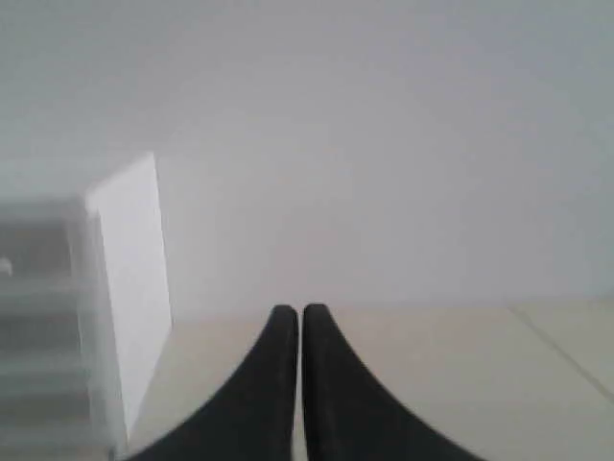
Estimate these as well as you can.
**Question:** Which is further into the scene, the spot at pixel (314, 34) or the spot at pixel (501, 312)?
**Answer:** the spot at pixel (501, 312)

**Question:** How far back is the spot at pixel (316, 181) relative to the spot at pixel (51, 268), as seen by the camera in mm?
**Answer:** 221mm

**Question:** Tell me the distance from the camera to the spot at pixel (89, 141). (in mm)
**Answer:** 617mm

